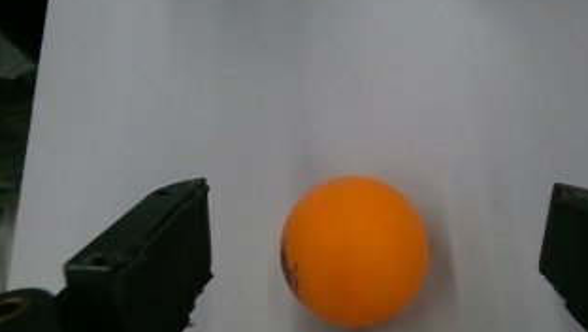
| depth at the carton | no carton in view |
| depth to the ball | 0.099 m |
